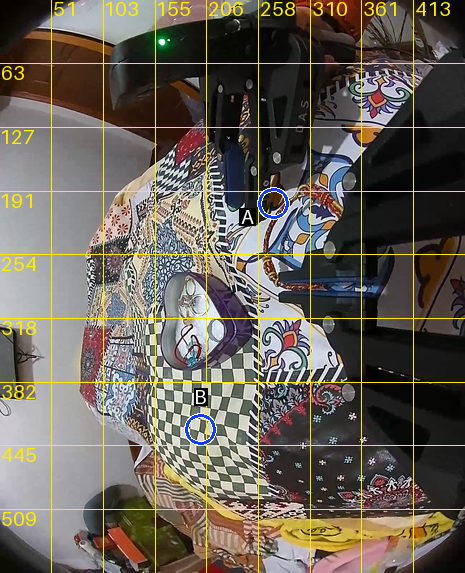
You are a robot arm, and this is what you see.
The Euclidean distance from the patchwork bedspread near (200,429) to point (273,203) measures 23.1 centimeters.
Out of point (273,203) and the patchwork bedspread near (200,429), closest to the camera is point (273,203).
